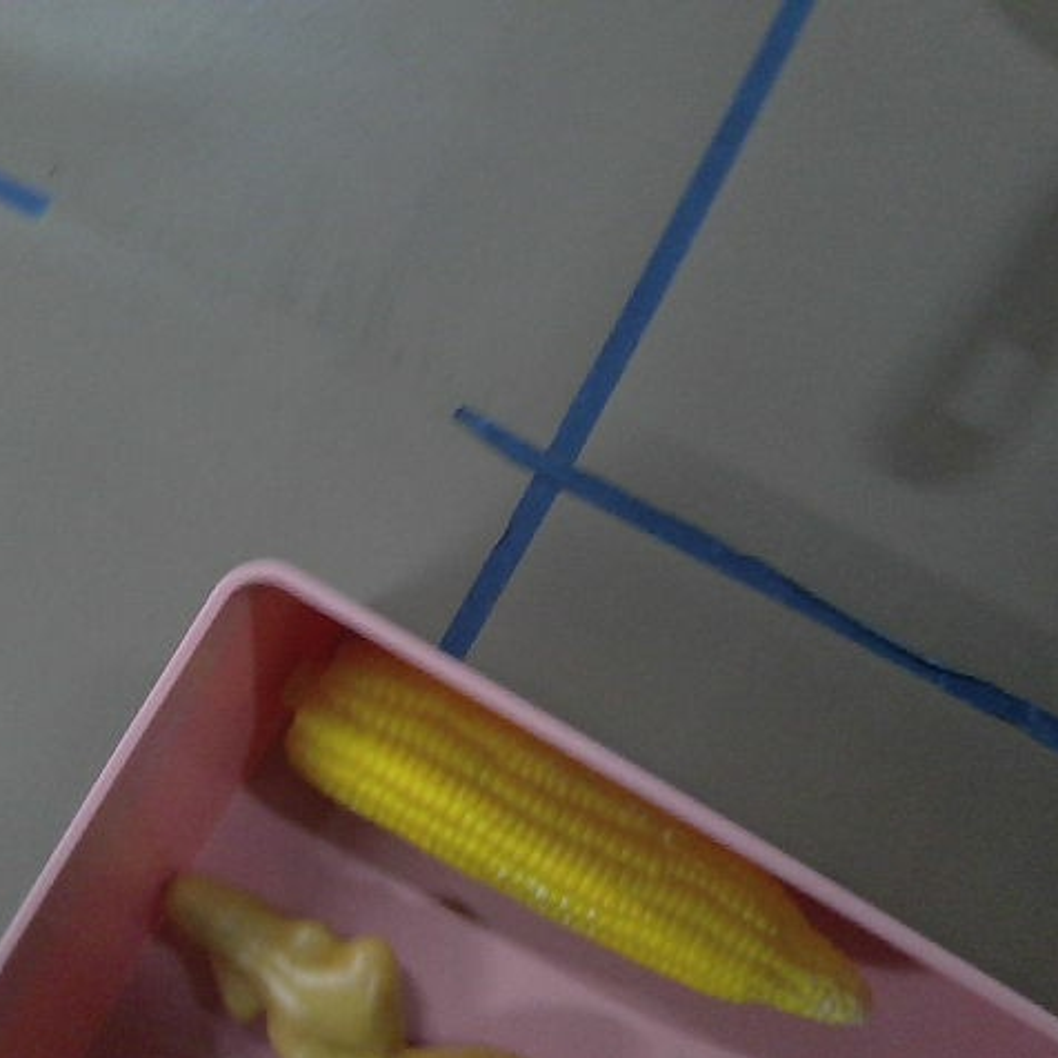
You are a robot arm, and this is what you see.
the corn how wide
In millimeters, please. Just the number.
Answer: 42
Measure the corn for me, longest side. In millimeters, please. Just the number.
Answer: 185
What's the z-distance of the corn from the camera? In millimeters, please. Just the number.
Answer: 285
